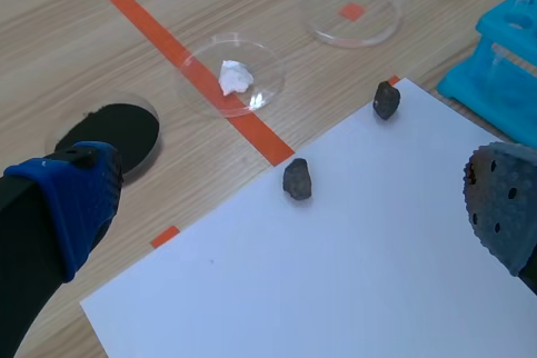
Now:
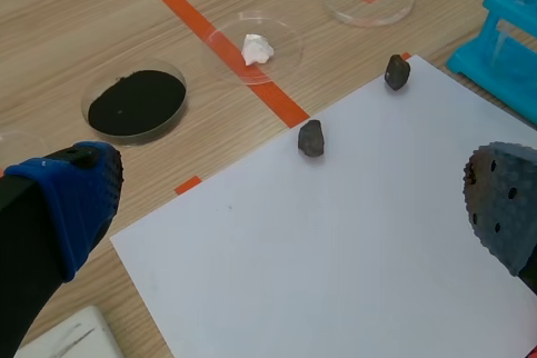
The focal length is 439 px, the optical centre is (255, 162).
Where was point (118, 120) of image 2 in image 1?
hidden
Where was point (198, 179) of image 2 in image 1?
[175, 229]
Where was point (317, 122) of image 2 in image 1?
[303, 162]
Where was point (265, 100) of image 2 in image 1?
[245, 134]
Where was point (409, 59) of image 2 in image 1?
[398, 83]
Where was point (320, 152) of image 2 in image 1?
[308, 195]
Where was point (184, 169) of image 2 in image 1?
[159, 218]
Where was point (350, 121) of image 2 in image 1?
[338, 156]
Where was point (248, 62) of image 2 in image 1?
[226, 92]
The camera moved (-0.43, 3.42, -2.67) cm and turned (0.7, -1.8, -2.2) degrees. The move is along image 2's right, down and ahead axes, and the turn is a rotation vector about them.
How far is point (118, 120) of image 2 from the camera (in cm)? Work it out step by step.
Match in image 1: hidden, so can't triangulate
Estimated depth ≈ 35.9 cm
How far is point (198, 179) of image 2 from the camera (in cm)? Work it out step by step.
Match in image 1: (175, 229)
Lens distortion: small
With the camera's turn undone = (175, 229) rotated by (-0.7, 1.8, 2.2) degrees = (186, 231)
Disparity in y = 231 - 179 = 52 px
Pixels from centre = 231 - 162 = 69 px
Depth = (focal length × move down - pixels from centre × move ahead) / disparity = (439 × 3.42 - 69 × (-2.67)) / 52 = (1501.38 - (-184.23)) / 52 = 1685.61 / 52 = 32.4 cm
